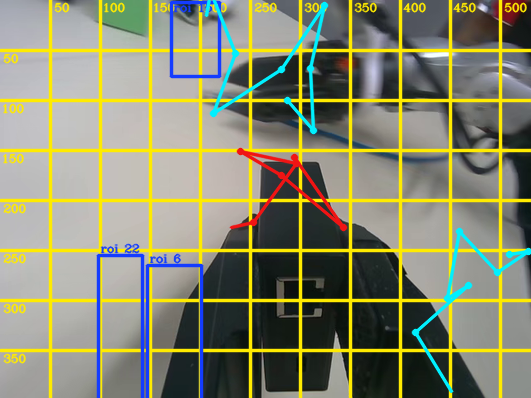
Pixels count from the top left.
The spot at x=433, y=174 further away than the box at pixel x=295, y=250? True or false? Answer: True
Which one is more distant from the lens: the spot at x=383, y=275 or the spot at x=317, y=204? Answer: The spot at x=317, y=204
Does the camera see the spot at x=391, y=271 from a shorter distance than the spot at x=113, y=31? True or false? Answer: True
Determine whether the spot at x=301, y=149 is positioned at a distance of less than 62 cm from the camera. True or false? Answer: True
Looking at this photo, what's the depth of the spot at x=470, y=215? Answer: Roughly 31.6 cm
